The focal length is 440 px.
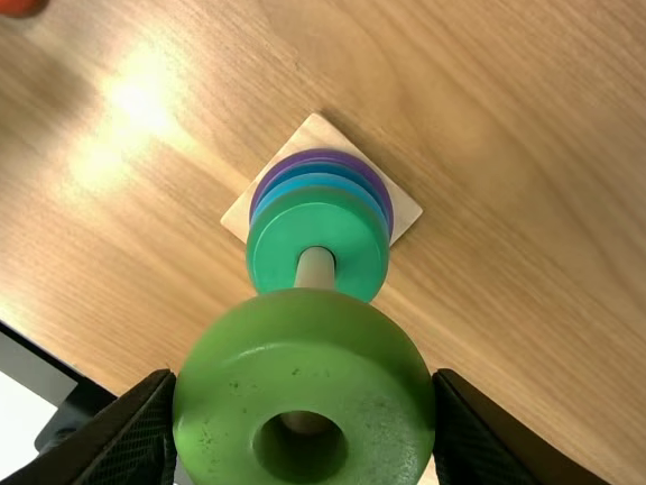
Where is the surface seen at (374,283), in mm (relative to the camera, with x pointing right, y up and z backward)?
(22, -17, -187)

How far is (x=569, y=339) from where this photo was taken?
29.7cm

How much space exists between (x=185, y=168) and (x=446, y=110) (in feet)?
0.517

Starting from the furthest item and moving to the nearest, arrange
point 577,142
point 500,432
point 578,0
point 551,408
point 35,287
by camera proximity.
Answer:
point 551,408 > point 35,287 > point 577,142 > point 578,0 > point 500,432

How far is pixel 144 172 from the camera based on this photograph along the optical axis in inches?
10.25

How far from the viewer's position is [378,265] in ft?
0.603

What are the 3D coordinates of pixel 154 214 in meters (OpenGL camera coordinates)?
(-0.106, 0.017, -0.268)

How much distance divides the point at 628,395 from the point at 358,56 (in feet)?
0.961

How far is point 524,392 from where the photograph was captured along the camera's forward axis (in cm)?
31.0

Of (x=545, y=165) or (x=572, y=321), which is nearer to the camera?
(x=545, y=165)

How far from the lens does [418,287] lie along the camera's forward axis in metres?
0.285

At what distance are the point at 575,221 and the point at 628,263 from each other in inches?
1.82

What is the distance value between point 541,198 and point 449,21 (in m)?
0.117

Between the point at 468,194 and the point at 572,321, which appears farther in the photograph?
the point at 572,321

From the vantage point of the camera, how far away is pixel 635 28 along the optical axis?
0.240 m

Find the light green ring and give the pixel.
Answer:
[297,353]

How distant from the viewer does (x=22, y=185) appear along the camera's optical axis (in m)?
0.262

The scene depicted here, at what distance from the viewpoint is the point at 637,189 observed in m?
0.267
